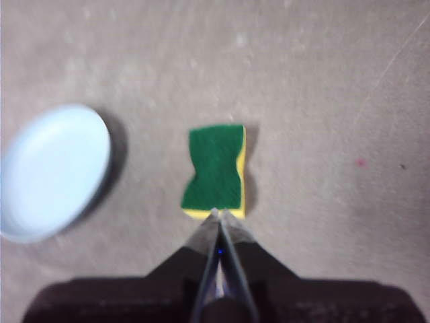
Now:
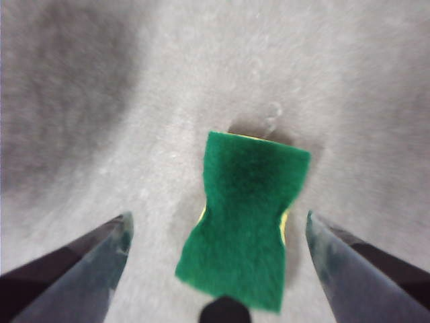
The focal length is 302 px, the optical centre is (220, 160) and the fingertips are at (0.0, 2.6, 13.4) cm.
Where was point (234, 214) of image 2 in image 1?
[208, 166]
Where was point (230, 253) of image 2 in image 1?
[208, 185]
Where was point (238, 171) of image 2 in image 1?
[206, 144]
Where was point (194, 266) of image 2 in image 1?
[190, 198]
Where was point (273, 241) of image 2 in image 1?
[231, 172]
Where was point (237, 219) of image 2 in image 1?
[210, 168]
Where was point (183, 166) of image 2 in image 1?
[182, 163]
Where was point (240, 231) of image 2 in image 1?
[212, 173]
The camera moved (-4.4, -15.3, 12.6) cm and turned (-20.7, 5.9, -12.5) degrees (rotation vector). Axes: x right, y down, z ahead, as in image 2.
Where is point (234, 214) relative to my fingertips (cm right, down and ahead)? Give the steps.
In image 1: (208, 166)
Lens distortion: small
With the camera's turn undone = (208, 166) rotated by (20.7, -5.9, 12.5) degrees = (186, 46)
Disparity in y = 46 - 214 = -168 px
Pixels from centre = 46 - 160 = -114 px
Depth = (focal length · move down - pixels from centre · move ahead) / disparity = (302 · (-15.3) - (-114) · 12.6) / (-168) = (-4620.6 - (-1436.4)) / (-168) = -3184.2 / (-168) = 19.0 cm
Right of the camera = (x - centre x) · depth / focal length = (234 - 220) · 19.0 / 302 = 0.9 cm
Down from the camera = (y - centre y) · depth / focal length = (214 - 160) · 19.0 / 302 = 3.4 cm
From the fingertips = (right, down, depth) - fingertips = (0.9, 3.4, 19.0) - (0.0, 2.6, 13.4) = (0.9, 0.8, 5.6) cm
Is that point where the fingertips would close? no
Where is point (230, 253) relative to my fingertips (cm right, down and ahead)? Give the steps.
In image 1: (208, 185)
Lens distortion: small
With the camera's turn undone = (208, 185) rotated by (20.7, -5.9, 12.5) degrees = (182, 67)
Disparity in y = 67 - 253 = -186 px
Pixels from centre = 67 - 160 = -93 px
Depth = (focal length · move down - pixels from centre · move ahead) / disparity = (302 · (-15.3) - (-93) · 12.6) / (-186) = (-4620.6 - (-1171.8)) / (-186) = -3448.8 / (-186) = 18.5 cm
Right of the camera = (x - centre x) · depth / focal length = (230 - 220) · 18.5 / 302 = 0.6 cm
Down from the camera = (y - centre y) · depth / focal length = (253 - 160) · 18.5 / 302 = 5.7 cm
From the fingertips = (right, down, depth) - fingertips = (0.6, 5.7, 18.5) - (0.0, 2.6, 13.4) = (0.6, 3.1, 5.1) cm
Is that point where the fingertips would close? no
